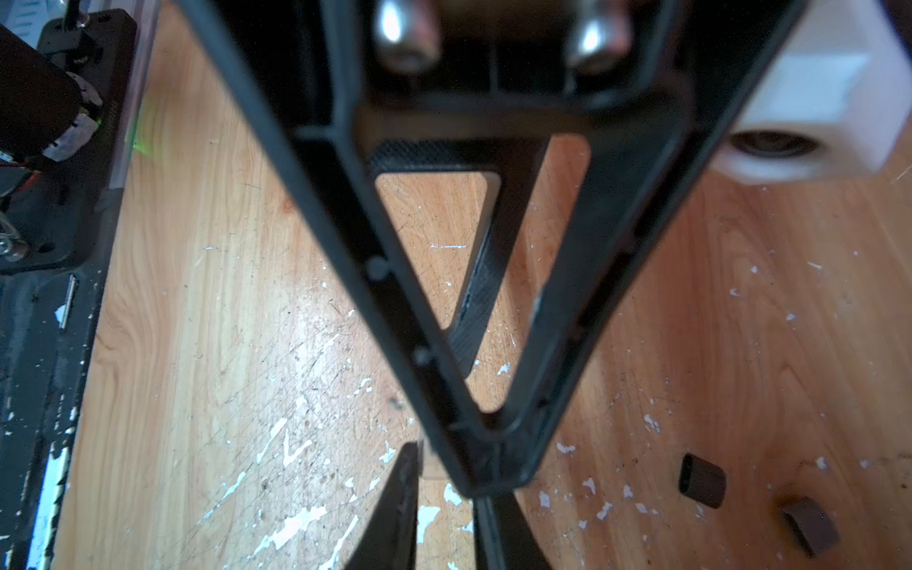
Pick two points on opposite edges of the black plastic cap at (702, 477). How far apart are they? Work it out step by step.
True size ~ 1.7 cm
Edge pixels: (693, 499), (710, 463)
Size in the image = sqrt((710 - 693)**2 + (499 - 463)**2) = 40 px
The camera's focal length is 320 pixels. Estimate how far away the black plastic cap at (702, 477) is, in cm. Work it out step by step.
Depth = focal length * true size / size in the image = 320 * 1.7 / 40 = 13.6 cm
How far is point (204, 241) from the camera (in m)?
0.204
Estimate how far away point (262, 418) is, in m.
0.172
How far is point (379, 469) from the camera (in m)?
0.162
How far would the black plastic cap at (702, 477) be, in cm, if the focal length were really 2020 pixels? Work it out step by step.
Depth = focal length * true size / size in the image = 2020 * 1.7 / 40 = 85.8 cm
